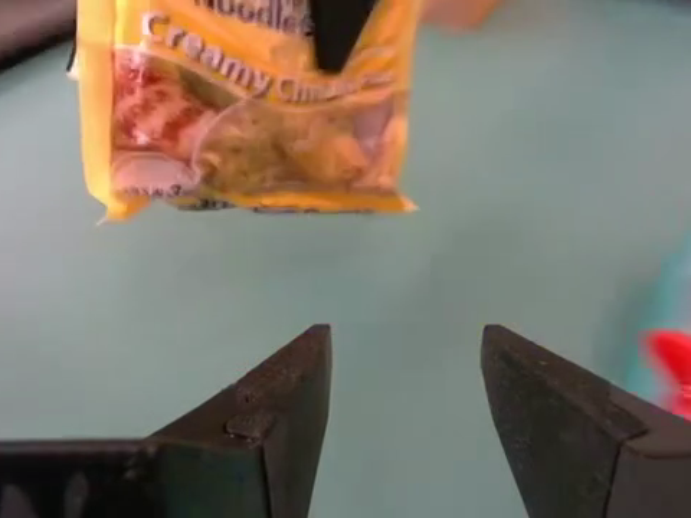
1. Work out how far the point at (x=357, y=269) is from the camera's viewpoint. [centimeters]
25.0 centimetres
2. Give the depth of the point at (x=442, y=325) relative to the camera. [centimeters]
23.0 centimetres
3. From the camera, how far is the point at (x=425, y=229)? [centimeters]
26.7 centimetres
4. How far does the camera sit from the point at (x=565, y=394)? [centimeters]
6.9 centimetres
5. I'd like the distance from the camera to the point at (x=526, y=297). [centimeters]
24.1 centimetres
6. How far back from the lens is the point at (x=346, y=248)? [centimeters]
25.8 centimetres
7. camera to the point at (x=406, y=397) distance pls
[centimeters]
20.8 centimetres
